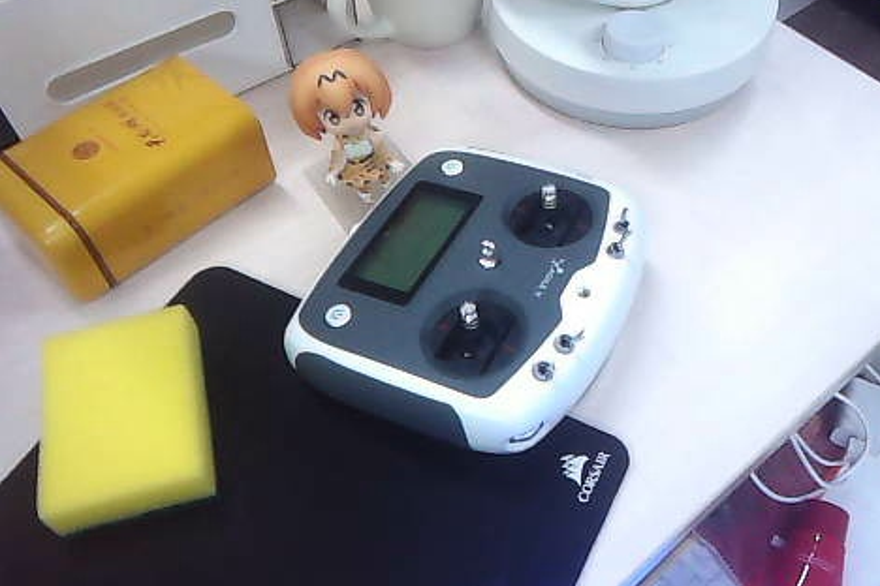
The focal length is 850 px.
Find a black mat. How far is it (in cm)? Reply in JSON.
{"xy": [314, 571], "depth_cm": 39.7}
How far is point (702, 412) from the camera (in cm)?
45.8
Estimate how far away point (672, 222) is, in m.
0.540
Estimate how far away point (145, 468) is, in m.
0.393
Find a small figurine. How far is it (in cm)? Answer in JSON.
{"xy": [350, 119], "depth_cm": 48.3}
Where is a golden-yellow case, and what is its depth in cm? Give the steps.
Location: (125, 169)
Endpoints: (31, 235), (247, 106)
Size in the image = √((247 − 31)² + (235 − 106)²) = 252 px
Physical size ≈ 13.2 cm
Distance = focal length × physical size / size in the image = 850 × 13.2 / 252 = 44.5 cm
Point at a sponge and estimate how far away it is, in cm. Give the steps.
Location: (121, 417)
Endpoints: (106, 324), (130, 518)
Size in the image = √((130 − 106)² + (518 − 324)²) = 195 px
Physical size ≈ 10.1 cm
Distance = focal length × physical size / size in the image = 850 × 10.1 / 195 = 44.0 cm
